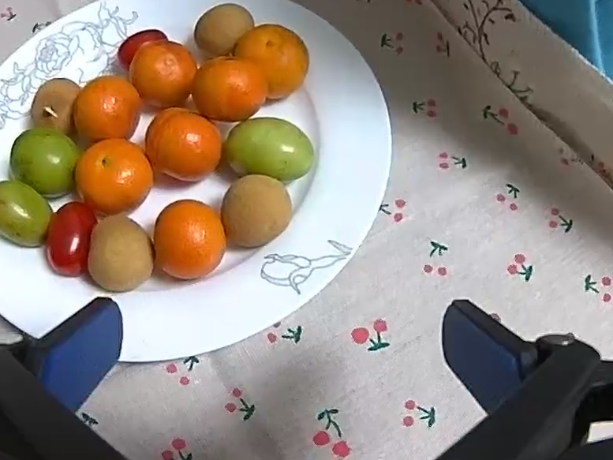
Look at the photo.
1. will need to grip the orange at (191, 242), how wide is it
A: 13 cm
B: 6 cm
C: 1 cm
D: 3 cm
D
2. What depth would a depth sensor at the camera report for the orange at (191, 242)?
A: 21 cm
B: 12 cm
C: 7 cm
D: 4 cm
A
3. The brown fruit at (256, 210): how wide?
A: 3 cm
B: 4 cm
A
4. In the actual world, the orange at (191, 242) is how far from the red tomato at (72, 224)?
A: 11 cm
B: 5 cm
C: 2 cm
B
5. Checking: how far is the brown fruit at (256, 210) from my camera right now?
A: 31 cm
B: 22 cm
B
